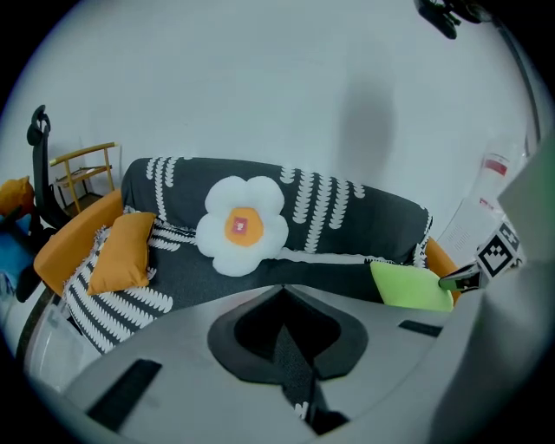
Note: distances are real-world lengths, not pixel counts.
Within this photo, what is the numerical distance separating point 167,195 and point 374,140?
802 mm

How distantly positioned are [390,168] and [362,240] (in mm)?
305

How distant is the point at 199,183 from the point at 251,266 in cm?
33.9

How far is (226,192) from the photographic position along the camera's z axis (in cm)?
36.7

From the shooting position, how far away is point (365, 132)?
34.8 centimetres

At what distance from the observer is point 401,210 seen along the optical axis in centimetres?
42.3

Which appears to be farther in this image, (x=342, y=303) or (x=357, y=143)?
(x=357, y=143)

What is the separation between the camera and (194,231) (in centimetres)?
48.2

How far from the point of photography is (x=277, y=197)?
0.380 meters

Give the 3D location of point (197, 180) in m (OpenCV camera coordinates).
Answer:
(-0.295, -0.146, 0.412)

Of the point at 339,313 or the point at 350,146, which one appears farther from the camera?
the point at 350,146

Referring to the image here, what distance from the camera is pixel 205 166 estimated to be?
1.334 ft

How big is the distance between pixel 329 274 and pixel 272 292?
0.388 metres

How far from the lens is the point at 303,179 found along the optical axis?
410 millimetres

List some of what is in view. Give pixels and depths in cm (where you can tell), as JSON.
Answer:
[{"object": "flower pillow", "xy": [240, 225], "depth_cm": 37.7}, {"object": "wooden rack", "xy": [83, 169]}]

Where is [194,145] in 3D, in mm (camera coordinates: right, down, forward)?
(-327, -293, 408)

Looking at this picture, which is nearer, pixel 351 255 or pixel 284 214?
pixel 284 214

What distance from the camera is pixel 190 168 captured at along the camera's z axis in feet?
1.328
